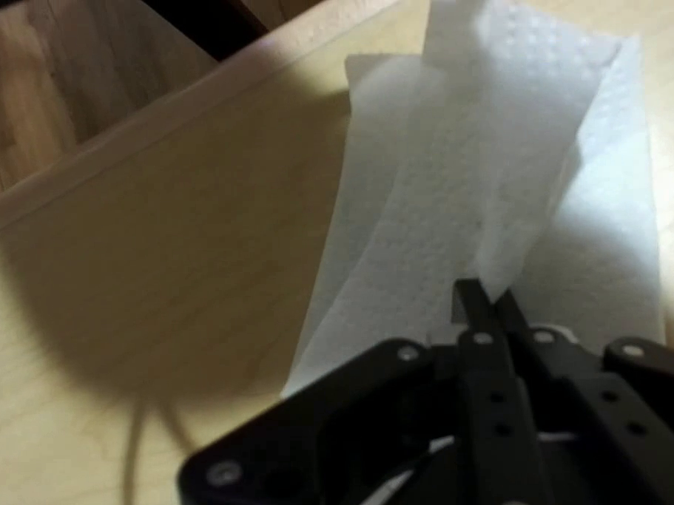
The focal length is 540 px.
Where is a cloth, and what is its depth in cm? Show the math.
Position in the image: (428, 208)
Edge pixels: (336, 200), (650, 170)
Span in the image = sqrt((650 - 336)**2 + (200 - 170)**2) = 315 px
Actual span ~ 10.2 cm
Depth = focal length * actual span / span in the image = 540 * 10.2 / 315 = 17.5 cm
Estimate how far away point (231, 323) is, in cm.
20.2
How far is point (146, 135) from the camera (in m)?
0.223
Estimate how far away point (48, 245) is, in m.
0.230
